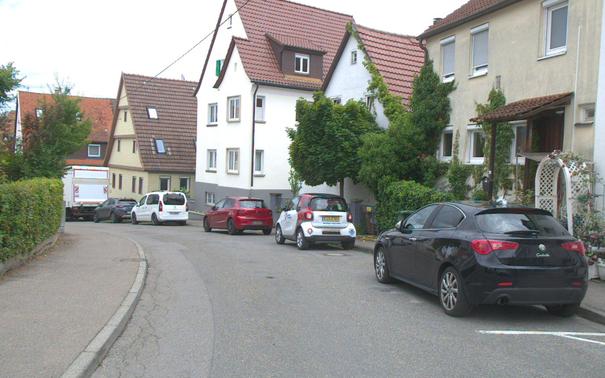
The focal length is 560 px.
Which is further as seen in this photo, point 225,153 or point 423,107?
point 225,153

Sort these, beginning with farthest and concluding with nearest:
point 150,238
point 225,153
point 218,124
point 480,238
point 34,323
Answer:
point 218,124
point 225,153
point 150,238
point 480,238
point 34,323

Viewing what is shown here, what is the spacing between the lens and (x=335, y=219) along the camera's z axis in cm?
1590

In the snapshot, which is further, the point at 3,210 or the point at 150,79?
the point at 150,79

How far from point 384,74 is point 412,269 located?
1554cm

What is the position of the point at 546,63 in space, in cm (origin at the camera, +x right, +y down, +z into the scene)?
(585, -287, 1336)

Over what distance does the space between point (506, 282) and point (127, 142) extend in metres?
40.8

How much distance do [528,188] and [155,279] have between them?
8193 mm

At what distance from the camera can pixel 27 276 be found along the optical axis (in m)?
8.92

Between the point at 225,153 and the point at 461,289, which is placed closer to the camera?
the point at 461,289

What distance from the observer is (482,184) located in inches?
622

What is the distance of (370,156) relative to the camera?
60.8 ft

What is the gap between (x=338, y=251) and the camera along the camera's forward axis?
51.0ft

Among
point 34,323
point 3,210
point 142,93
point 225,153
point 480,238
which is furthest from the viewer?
point 142,93

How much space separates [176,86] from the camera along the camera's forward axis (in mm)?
45224

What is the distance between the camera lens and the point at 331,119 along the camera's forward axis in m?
20.9

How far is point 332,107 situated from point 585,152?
34.2 ft

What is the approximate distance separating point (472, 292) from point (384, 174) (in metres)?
11.4

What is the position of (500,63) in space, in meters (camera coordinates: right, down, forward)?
(5.33, -3.21, 15.01)

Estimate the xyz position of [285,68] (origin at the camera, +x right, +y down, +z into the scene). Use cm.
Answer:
(-96, -665, 3243)

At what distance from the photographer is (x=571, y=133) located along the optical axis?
12.5 meters

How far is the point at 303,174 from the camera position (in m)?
23.0

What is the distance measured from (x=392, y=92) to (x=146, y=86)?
26.7 m
